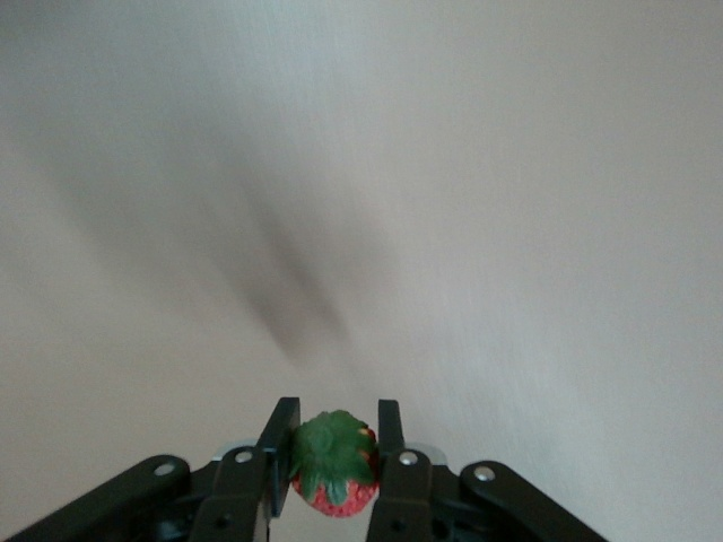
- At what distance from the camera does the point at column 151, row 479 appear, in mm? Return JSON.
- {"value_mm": 105}
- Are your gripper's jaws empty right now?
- No, there is a strawberry held between them.
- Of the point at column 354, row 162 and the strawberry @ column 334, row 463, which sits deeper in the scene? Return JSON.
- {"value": "point at column 354, row 162"}
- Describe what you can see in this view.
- Your black gripper fingers reach in from the bottom of the view and hold a strawberry between their tips. Behind them is a plain, pale grey surface with a soft, blurry shadow across it.
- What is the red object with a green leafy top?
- It is a strawberry.
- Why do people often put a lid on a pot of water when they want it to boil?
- A lid keeps heat and steam in, so the water boils sooner.
